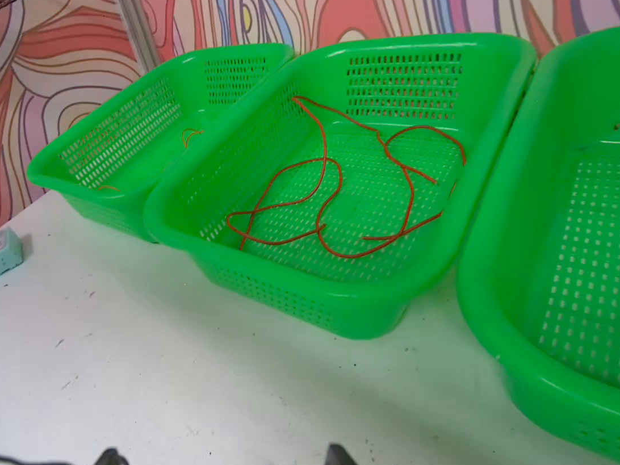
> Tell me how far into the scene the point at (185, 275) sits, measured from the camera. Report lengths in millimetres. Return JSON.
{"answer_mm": 404}
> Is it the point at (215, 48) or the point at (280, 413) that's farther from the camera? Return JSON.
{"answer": "point at (215, 48)"}
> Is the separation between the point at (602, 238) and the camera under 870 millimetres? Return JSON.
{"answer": true}
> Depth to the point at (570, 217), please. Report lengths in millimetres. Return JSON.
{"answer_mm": 392}
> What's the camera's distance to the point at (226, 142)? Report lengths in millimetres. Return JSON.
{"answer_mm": 423}
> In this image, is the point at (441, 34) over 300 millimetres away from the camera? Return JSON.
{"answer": true}
